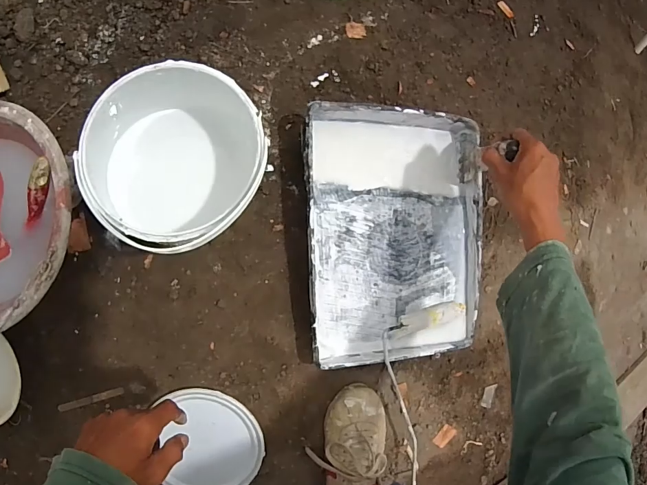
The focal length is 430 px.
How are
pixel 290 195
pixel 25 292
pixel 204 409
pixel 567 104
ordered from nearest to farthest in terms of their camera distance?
1. pixel 25 292
2. pixel 204 409
3. pixel 290 195
4. pixel 567 104

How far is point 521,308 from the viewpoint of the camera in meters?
0.389

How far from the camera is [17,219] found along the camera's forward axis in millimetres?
403

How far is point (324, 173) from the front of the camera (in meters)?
0.601

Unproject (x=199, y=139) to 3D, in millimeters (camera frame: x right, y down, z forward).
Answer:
(-155, -133, 510)

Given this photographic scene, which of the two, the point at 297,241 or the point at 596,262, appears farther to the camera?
the point at 596,262

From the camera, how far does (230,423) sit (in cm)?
53.8

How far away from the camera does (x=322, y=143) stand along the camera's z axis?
596 millimetres

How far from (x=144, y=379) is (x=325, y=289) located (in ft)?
0.924

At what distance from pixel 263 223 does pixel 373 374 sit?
282mm

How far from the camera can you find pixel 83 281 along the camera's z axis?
50.9cm

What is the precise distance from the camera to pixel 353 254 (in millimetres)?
587

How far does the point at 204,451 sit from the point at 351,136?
1.631ft

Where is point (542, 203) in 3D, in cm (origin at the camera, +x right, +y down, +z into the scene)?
(23.5, -4.7, 41.4)

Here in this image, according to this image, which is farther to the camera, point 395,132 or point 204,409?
point 395,132

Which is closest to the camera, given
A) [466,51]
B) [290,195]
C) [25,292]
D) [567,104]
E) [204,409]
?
[25,292]

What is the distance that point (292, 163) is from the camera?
1.977 ft

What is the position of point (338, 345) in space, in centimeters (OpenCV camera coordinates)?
(2.1, 14.3, 58.0)

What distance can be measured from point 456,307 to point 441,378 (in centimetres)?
12.9

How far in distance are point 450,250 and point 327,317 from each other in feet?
0.724

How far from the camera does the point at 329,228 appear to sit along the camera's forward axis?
576 mm

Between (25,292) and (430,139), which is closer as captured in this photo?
(25,292)

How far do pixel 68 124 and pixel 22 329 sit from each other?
298mm
